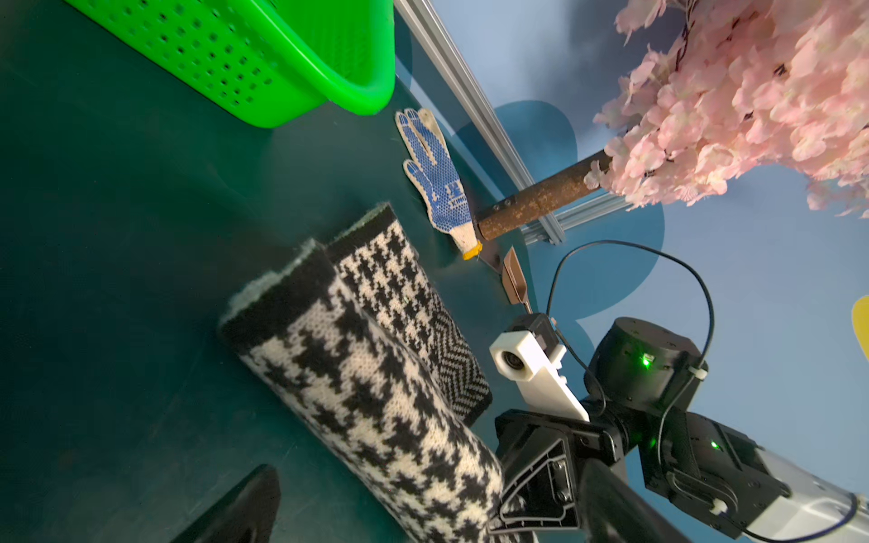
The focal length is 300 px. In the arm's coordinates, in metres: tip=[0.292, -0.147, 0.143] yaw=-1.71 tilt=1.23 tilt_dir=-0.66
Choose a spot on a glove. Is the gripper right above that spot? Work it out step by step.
Glove: at (432, 174)
Spot straight below the gripper: (235, 462)
Error right in the image ≈ 0.156 m
Error up in the image ≈ 0.322 m
Image right, in the arm's axes = (cos(yaw), sin(yaw)) = (cos(-1.71), sin(-1.71)) = (-0.139, -0.990)
Image up, in the arm's axes = (-sin(yaw), cos(yaw)) = (0.990, -0.139)
Move = error right × image right + error up × image up = 0.156 × (-0.139, -0.990) + 0.322 × (0.990, -0.139) = (0.297, -0.199) m
New position = tip + move = (0.292, -0.147) + (0.297, -0.199) = (0.589, -0.346) m
Distance to move = √(0.297² + (-0.199)²) = 0.358 m
Lined up (within 0.02 m)? 0.358 ≥ 0.02, so no
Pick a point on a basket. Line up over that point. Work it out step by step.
Basket: at (212, 38)
Spot straight below the gripper: (235, 462)
Error right in the image ≈ -0.086 m
Error up in the image ≈ 0.183 m
Image right, in the arm's axes = (cos(yaw), sin(yaw)) = (cos(-1.71), sin(-1.71)) = (-0.139, -0.990)
Image up, in the arm's axes = (-sin(yaw), cos(yaw)) = (0.990, -0.139)
Move = error right × image right + error up × image up = -0.086 × (-0.139, -0.990) + 0.183 × (0.990, -0.139) = (0.193, 0.060) m
New position = tip + move = (0.292, -0.147) + (0.193, 0.060) = (0.485, -0.087) m
Distance to move = √(0.193² + 0.060²) = 0.202 m
Already lined up (within 0.02 m)? 0.202 ≥ 0.02, so no
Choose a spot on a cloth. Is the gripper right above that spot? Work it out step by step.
Cloth: at (372, 253)
Spot straight below the gripper: (235, 462)
Error right in the image ≈ 0.044 m
Error up in the image ≈ 0.131 m
Image right, in the arm's axes = (cos(yaw), sin(yaw)) = (cos(-1.71), sin(-1.71)) = (-0.139, -0.990)
Image up, in the arm's axes = (-sin(yaw), cos(yaw)) = (0.990, -0.139)
Move = error right × image right + error up × image up = 0.044 × (-0.139, -0.990) + 0.131 × (0.990, -0.139) = (0.124, -0.062) m
New position = tip + move = (0.292, -0.147) + (0.124, -0.062) = (0.416, -0.209) m
Distance to move = √(0.124² + (-0.062)²) = 0.139 m
Lined up (within 0.02 m)? 0.139 ≥ 0.02, so no
